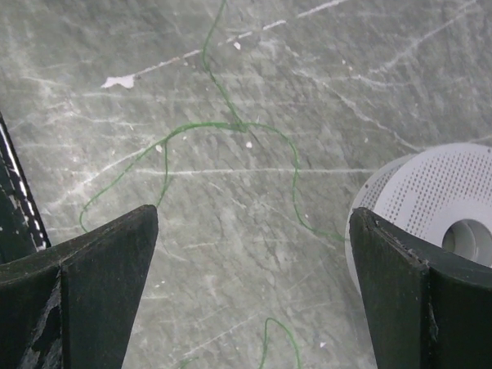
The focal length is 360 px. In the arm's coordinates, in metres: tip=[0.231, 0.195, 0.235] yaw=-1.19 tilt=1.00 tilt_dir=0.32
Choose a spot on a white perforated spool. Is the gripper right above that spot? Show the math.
White perforated spool: pixel (470, 222)
Spot straight below the gripper: (241, 217)
Error right in the picture ≈ 0.222 m
Error up in the picture ≈ -0.006 m
Picture right, in the arm's axes = (cos(yaw), sin(yaw)) = (cos(-1.19), sin(-1.19)) = (0.372, -0.928)
Picture up, in the arm's axes = (-sin(yaw), cos(yaw)) = (0.928, 0.372)
Move = error right * picture right + error up * picture up = 0.222 * (0.372, -0.928) + (-0.006) * (0.928, 0.372) = (0.077, -0.208) m
Target = tip + move = (0.231, 0.195) + (0.077, -0.208) = (0.308, -0.013) m
Distance to move = sqrt(0.077^2 + (-0.208)^2) = 0.222 m
Lined up (within 0.02 m)? 0.222 >= 0.02, so no
